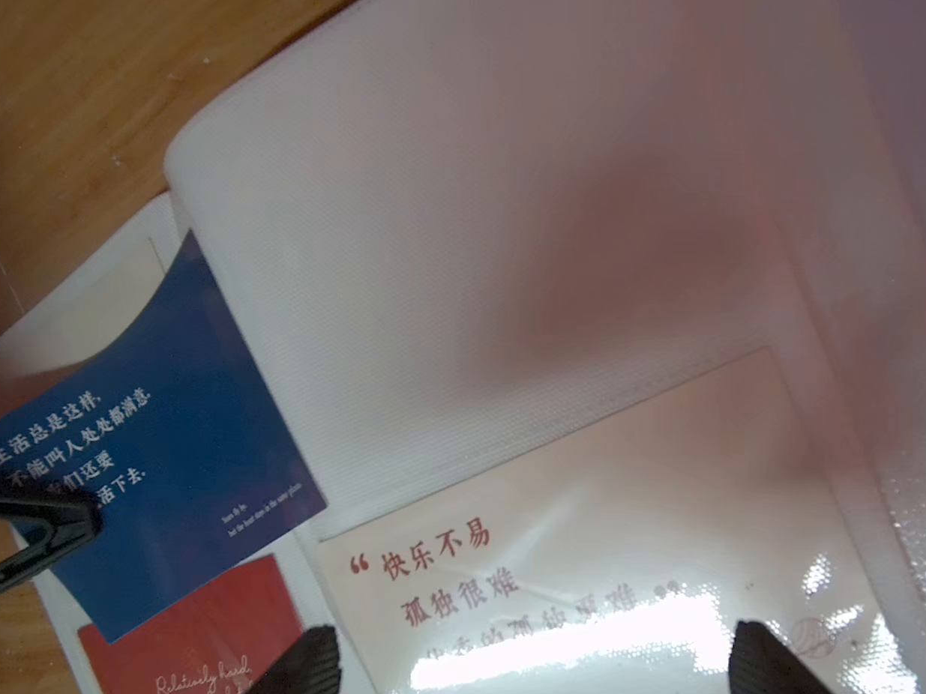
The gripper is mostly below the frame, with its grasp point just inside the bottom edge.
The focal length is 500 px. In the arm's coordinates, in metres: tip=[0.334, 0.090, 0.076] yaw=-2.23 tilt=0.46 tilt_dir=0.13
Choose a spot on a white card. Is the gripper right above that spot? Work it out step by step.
White card: at (572, 505)
Spot straight below the gripper: (601, 535)
Offset right in the image ≈ -0.008 m
Offset up in the image ≈ 0.007 m
Image right, in the arm's axes = (cos(yaw), sin(yaw)) = (cos(-2.23), sin(-2.23)) = (-0.612, -0.790)
Image up, in the arm's axes = (-sin(yaw), cos(yaw)) = (0.790, -0.612)
Move = offset right × image right + offset up × image up = -0.008 × (-0.612, -0.790) + 0.007 × (0.790, -0.612) = (0.010, 0.002) m
Goal = tip + move = (0.334, 0.090) + (0.010, 0.002) = (0.344, 0.092) m
Length of the move = √(0.010² + 0.002²) = 0.010 m
Lined up (within 0.02 m)? 0.010 < 0.02, so yes
